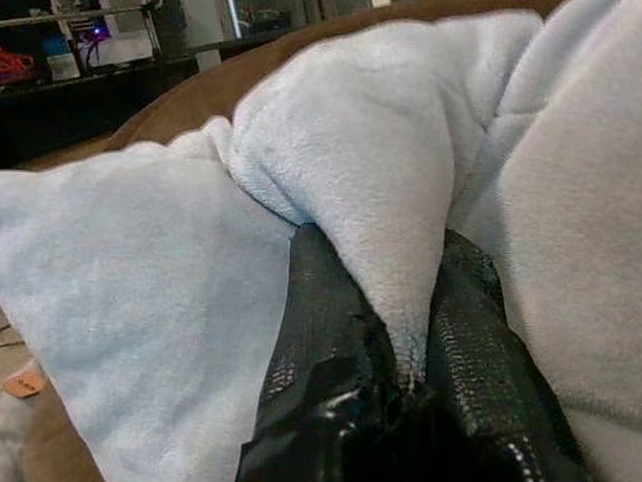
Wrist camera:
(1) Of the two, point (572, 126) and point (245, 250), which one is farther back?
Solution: point (245, 250)
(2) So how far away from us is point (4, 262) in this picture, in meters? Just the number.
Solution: 0.115
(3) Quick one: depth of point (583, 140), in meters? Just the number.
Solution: 0.072
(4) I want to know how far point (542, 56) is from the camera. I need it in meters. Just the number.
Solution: 0.100
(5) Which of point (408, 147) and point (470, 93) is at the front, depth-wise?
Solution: point (408, 147)
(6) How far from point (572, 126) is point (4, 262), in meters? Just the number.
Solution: 0.113
